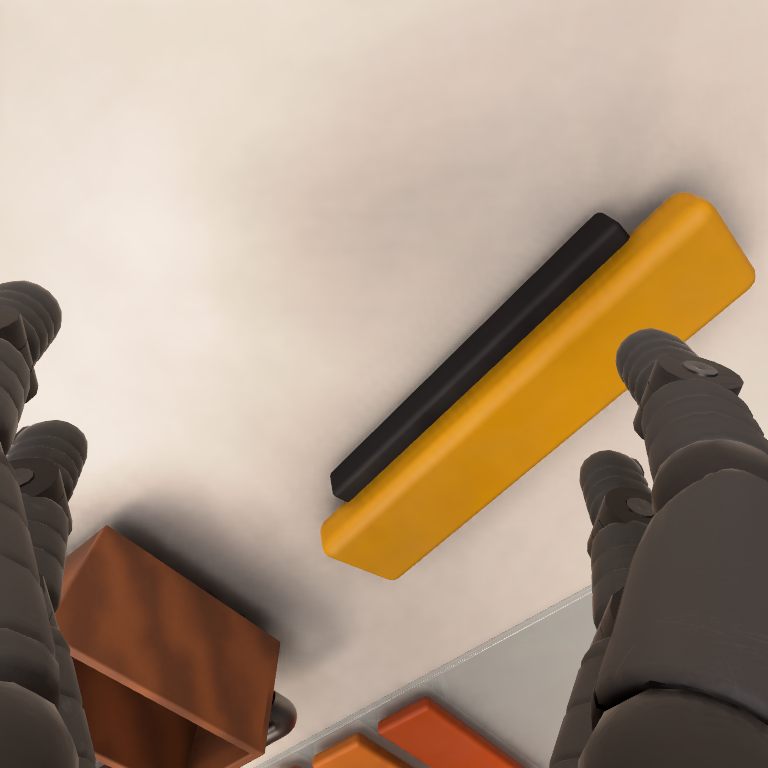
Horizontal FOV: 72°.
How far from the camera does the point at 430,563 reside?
0.302m

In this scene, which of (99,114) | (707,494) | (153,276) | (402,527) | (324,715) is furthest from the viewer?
(324,715)

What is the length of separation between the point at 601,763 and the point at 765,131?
24.0 centimetres

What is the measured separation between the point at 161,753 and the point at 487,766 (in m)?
0.234

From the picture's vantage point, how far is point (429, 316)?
0.760 ft

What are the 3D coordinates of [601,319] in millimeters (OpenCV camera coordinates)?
(83, -25, 203)

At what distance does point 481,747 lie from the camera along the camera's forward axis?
1.211 ft

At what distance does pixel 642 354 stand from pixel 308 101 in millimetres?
146

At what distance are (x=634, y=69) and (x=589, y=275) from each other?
0.240 ft

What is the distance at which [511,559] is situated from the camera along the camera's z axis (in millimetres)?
304

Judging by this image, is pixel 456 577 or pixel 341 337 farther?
pixel 456 577

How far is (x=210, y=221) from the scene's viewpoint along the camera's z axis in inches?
8.22

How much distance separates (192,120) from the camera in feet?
0.630

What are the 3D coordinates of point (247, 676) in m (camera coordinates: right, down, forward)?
(-0.070, 0.150, 0.271)

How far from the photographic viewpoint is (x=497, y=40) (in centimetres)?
18.5

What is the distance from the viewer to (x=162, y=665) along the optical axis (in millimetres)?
238

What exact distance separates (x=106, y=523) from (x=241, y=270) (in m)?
0.160

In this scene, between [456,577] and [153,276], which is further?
[456,577]

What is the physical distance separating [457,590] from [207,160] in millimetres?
260

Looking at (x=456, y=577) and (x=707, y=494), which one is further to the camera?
(x=456, y=577)

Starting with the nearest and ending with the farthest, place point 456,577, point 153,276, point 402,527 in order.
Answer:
1. point 153,276
2. point 402,527
3. point 456,577

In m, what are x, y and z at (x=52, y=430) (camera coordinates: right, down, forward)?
(-0.082, 0.011, 0.131)

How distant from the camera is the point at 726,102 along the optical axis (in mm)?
197
